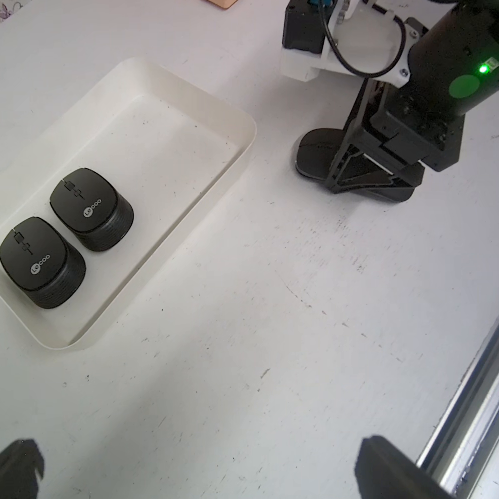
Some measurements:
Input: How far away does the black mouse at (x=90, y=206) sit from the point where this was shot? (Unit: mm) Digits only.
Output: 320
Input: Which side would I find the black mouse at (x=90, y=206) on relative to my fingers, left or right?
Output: left
